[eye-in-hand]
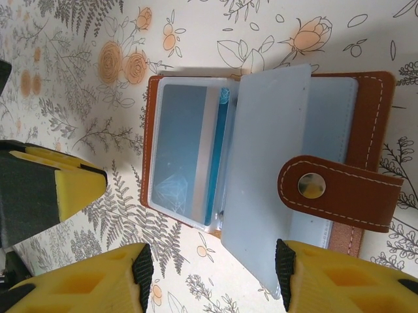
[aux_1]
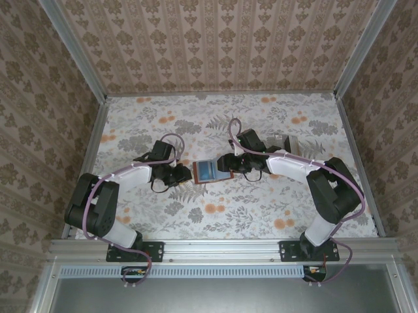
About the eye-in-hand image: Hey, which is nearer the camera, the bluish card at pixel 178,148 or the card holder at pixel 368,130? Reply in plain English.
The card holder, by the look of it.
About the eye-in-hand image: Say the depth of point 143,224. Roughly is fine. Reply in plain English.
22 centimeters.
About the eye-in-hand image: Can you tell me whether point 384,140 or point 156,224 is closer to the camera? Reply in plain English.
Point 384,140 is closer to the camera.
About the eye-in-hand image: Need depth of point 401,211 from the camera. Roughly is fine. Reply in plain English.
Its depth is about 11 centimeters.
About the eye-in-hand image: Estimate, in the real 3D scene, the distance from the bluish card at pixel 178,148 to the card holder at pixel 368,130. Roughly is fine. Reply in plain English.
The distance is about 11 centimeters.
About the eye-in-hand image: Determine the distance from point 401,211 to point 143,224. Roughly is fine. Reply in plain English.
That's roughly 18 centimeters.
